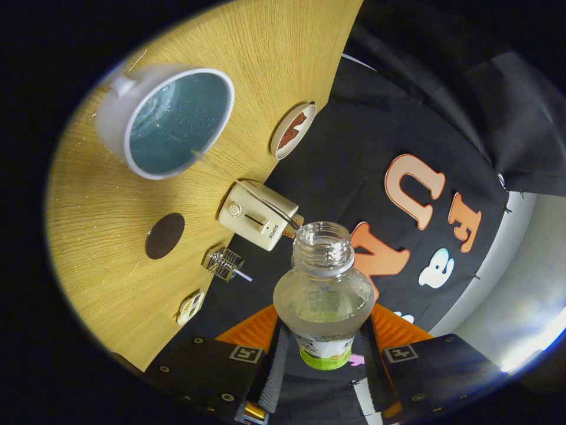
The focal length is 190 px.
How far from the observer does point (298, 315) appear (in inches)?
3.64

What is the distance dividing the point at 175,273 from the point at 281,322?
38.1 centimetres

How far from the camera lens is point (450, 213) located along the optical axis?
25.84 inches

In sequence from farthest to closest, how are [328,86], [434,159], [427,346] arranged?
[434,159] → [328,86] → [427,346]

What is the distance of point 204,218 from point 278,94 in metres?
0.317

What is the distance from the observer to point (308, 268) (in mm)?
88

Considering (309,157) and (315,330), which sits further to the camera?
(309,157)

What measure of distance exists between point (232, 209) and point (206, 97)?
0.308m

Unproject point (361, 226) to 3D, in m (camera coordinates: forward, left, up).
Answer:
(0.661, -0.285, -0.057)

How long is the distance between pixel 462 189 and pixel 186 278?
4.002ft

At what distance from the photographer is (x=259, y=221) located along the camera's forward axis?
39.8cm

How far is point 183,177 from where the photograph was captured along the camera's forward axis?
24.7 cm

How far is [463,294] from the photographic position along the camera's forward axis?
69.1 cm

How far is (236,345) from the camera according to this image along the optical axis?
2.83 inches

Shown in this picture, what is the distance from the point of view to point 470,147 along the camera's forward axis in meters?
0.637

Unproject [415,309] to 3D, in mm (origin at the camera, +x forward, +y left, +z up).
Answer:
(675, -627, -562)

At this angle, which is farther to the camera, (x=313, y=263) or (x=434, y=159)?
(x=434, y=159)
